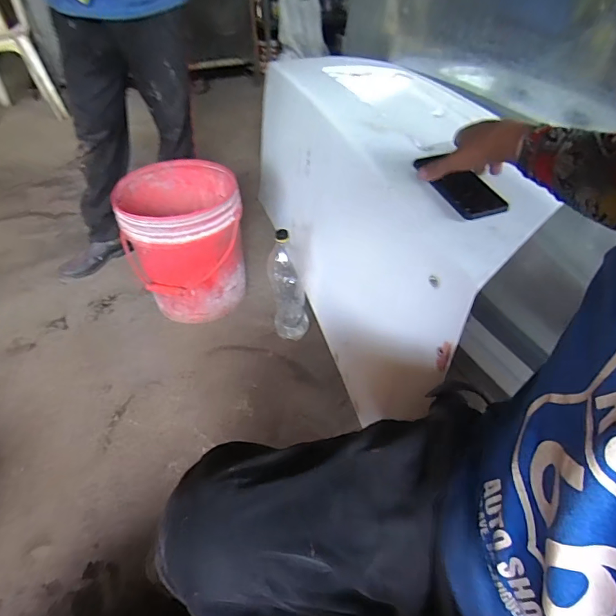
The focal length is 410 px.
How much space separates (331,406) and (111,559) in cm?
52.6

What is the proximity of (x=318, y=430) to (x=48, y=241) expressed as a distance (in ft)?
4.248

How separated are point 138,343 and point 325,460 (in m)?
0.926

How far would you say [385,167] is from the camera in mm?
711

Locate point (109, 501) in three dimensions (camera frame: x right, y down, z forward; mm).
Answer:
(-407, 397, 850)

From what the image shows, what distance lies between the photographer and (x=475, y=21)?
37.83 inches

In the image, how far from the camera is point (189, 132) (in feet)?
4.511

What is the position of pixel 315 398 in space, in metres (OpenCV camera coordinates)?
(0.018, 0.219, 1.001)

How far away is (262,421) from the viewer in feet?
3.168

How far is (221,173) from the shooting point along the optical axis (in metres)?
1.188

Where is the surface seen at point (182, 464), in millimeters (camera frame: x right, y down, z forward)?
(-274, 343, 906)

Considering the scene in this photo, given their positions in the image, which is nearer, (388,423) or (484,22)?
(388,423)

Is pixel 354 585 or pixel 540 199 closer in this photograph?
pixel 354 585

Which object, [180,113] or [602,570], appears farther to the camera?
[180,113]

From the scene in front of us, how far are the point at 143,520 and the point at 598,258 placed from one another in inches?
49.88

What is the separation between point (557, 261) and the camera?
1.131 metres

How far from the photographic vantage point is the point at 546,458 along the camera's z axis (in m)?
0.279

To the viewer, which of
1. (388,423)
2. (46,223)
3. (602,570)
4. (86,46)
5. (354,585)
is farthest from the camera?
(46,223)

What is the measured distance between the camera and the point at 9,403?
3.389 feet

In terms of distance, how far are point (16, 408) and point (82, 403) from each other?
15.9 centimetres

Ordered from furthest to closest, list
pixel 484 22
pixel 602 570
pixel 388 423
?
pixel 484 22 > pixel 388 423 > pixel 602 570

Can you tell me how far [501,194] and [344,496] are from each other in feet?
1.632

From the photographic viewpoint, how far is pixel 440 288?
0.605m
